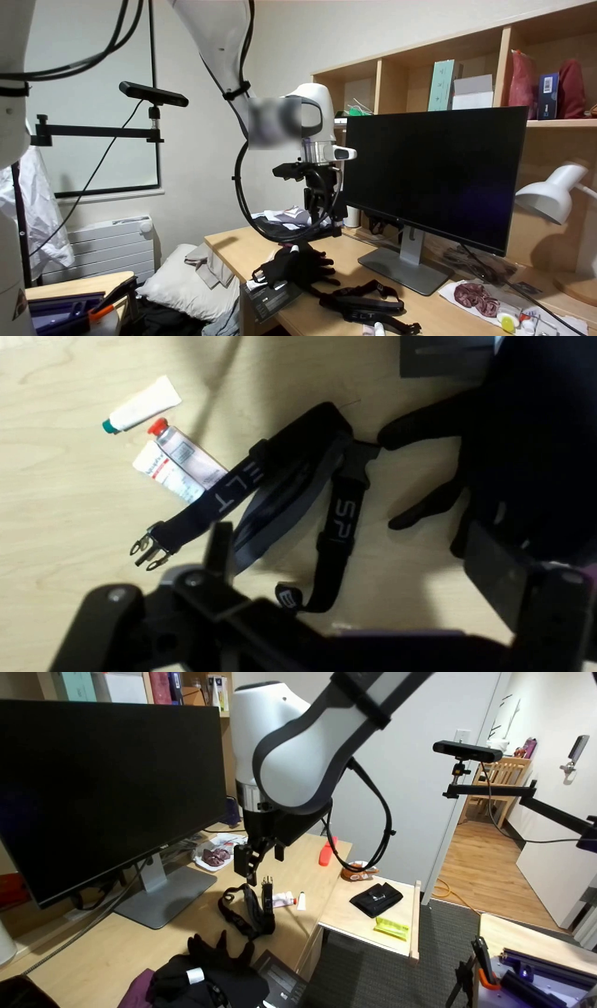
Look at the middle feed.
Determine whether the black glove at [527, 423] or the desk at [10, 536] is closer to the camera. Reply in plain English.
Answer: Looking at the black glove at [527, 423] and the desk at [10, 536], the camera sits closer to the black glove.
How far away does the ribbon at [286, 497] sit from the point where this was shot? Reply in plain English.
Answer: Looking through the camera, the ribbon at [286, 497] is about 36.1 cm away.
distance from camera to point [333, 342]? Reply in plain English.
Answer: In camera coordinates, point [333, 342] has a depth of 32.3 cm.
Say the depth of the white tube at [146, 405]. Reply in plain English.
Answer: The depth of the white tube at [146, 405] is 34.5 cm.
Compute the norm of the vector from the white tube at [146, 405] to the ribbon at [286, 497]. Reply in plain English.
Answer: The direct distance between the white tube at [146, 405] and the ribbon at [286, 497] works out to 13.8 cm.
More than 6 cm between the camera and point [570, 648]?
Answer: yes
